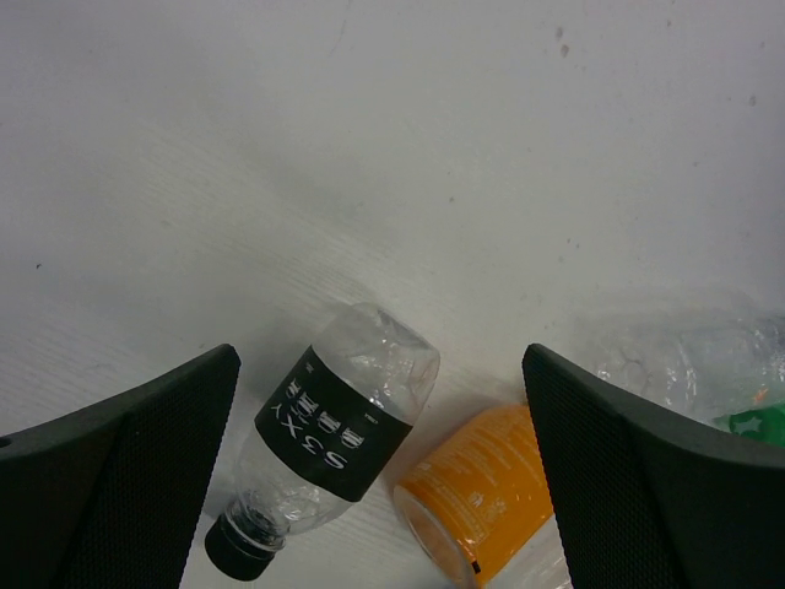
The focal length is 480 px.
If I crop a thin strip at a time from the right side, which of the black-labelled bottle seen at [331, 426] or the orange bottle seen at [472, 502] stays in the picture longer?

the black-labelled bottle

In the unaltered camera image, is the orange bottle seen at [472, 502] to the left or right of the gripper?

right

